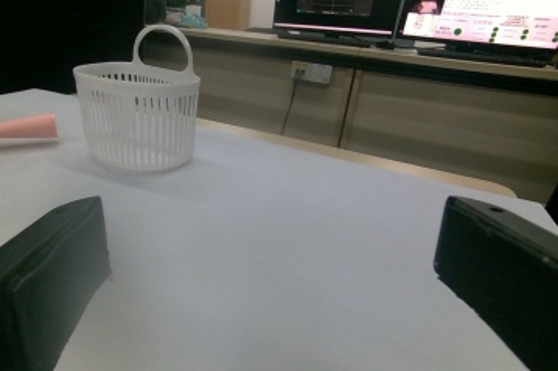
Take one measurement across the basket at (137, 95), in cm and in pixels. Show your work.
Actual size ≈ 12.3 cm
Opposite edges: (82, 111), (198, 90)
Apparent size = √((198 - 82)² + (111 - 90)²) = 118 px
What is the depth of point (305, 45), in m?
1.38
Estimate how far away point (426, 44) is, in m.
1.55
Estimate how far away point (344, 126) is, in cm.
150.4
